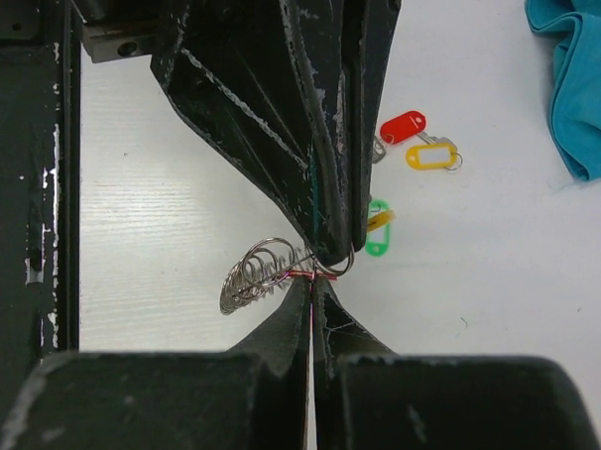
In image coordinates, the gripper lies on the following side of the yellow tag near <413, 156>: left.
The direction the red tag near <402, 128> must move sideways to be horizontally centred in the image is left.
